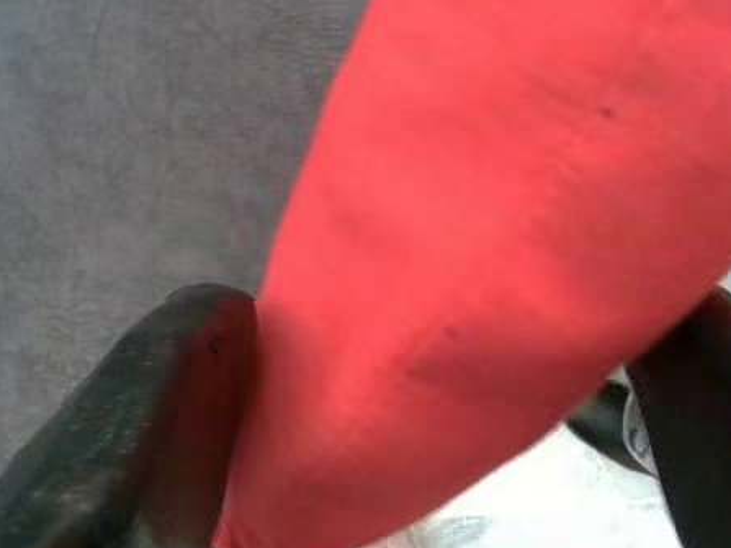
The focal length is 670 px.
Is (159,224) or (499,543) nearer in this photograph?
(159,224)

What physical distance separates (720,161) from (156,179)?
26.6cm

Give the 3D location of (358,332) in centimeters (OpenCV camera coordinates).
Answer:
(-0.1, 0.7, 7.7)

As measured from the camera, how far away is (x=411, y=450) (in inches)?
3.00

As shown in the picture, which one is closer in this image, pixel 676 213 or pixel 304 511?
pixel 676 213

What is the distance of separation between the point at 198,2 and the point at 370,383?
27.2cm

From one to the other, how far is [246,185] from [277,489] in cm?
22.5

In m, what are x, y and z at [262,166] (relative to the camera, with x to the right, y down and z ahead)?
(-0.046, -0.048, 0.298)

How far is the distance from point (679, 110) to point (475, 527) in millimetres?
648

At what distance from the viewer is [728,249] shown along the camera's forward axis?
0.211ft

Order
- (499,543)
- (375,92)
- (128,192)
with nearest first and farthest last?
(375,92) → (128,192) → (499,543)

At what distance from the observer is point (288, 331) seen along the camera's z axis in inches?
3.55

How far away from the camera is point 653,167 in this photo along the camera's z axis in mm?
60

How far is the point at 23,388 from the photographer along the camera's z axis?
0.959 ft

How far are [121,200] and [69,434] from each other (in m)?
0.248

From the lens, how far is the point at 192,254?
0.969ft

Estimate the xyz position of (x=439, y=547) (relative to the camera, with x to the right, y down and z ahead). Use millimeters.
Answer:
(73, 269, 648)

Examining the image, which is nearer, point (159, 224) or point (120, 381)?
point (120, 381)

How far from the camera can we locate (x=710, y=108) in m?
0.059

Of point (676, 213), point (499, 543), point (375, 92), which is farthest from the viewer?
point (499, 543)

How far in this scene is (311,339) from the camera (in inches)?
3.36

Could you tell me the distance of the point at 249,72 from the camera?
0.297 metres

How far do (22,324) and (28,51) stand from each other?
0.122 meters
